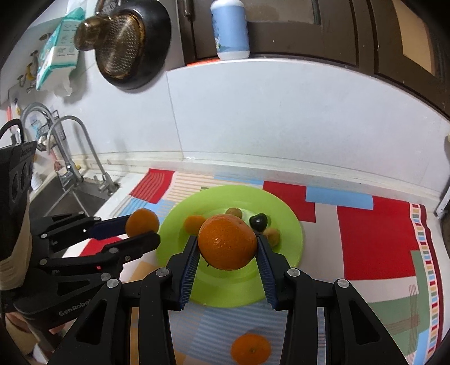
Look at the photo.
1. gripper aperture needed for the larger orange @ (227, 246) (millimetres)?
roughly 37 millimetres
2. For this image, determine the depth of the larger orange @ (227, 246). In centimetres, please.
roughly 10.2 centimetres
